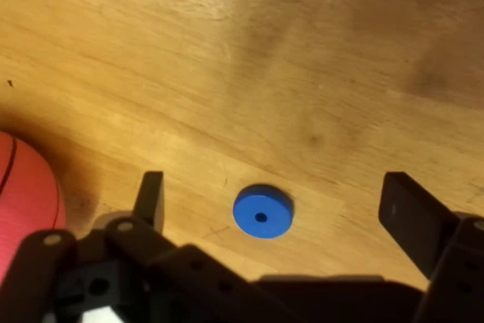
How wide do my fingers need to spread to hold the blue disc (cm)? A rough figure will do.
4 centimeters.
